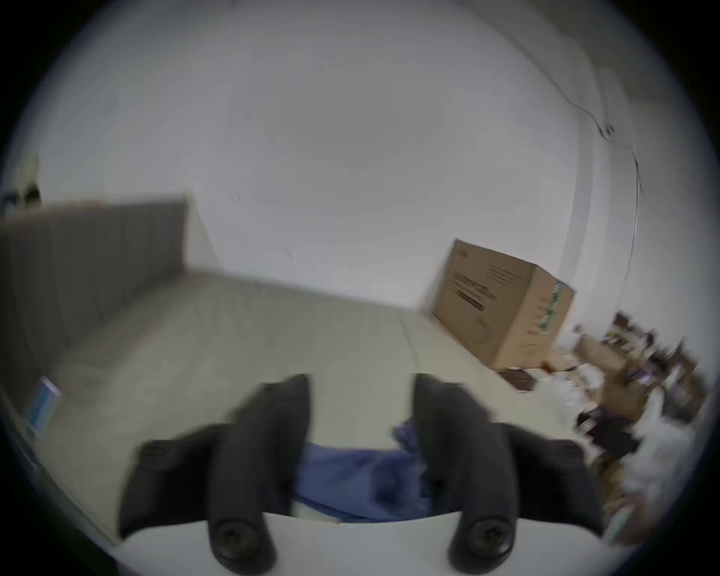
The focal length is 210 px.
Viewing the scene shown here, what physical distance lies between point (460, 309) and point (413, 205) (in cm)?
63.3

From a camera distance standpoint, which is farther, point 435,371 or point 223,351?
point 435,371

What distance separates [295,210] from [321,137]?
1.333ft

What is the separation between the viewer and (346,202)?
3.374 feet

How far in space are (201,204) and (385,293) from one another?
1.153 m

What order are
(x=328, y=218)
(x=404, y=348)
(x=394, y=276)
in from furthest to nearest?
(x=394, y=276)
(x=328, y=218)
(x=404, y=348)

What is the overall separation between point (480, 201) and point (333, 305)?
1.117 metres

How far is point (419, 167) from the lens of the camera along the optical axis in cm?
102.8

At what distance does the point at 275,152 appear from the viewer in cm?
87.0

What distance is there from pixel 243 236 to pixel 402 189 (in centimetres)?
87.3

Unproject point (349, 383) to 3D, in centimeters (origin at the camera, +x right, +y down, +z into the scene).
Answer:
(-3.1, 26.7, 56.8)

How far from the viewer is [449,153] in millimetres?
1021

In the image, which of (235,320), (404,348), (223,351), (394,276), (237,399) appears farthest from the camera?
(394,276)

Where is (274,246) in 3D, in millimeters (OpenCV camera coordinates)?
(-443, -221, 1028)

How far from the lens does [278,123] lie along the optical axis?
81.5cm

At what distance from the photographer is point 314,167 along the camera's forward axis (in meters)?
0.938

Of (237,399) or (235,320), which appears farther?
(235,320)

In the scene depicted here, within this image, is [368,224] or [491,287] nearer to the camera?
[491,287]

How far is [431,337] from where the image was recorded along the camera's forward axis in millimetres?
1024

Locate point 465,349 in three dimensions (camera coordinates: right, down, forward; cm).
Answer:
(53.9, 31.0, 98.5)

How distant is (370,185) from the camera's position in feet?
3.343

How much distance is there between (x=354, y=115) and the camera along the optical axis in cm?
87.1

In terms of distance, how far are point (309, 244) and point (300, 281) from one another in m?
0.205
